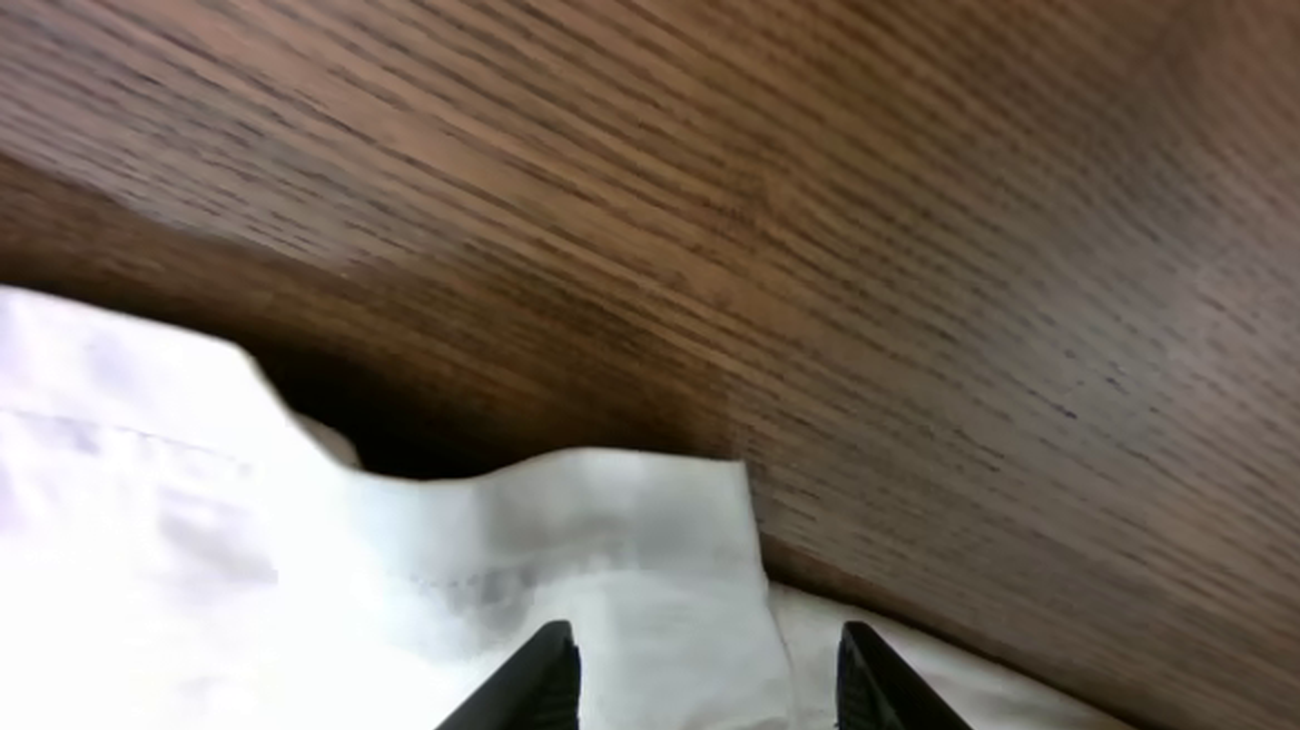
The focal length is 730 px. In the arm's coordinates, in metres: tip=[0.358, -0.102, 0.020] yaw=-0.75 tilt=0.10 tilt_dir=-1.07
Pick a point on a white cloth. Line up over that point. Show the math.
White cloth: at (270, 602)
Going straight down, the gripper lands at: (692, 521)
Offset right in the image ≈ -0.073 m
Offset up in the image ≈ -0.016 m
Image right, in the arm's axes = (cos(yaw), sin(yaw)) = (cos(-0.75), sin(-0.75)) = (0.732, -0.682)
Image up, in the arm's axes = (-sin(yaw), cos(yaw)) = (0.682, 0.732)
Move = offset right × image right + offset up × image up = -0.073 × (0.732, -0.682) + (-0.016) × (0.682, 0.732) = (-0.064, 0.038) m
Target = tip + move = (0.358, -0.102) + (-0.064, 0.038) = (0.294, -0.064) m
Length of the move = √((-0.064)² + 0.038²) = 0.074 m
Lined up to begin with (within 0.02 m)? 0.074 ≥ 0.02, so no
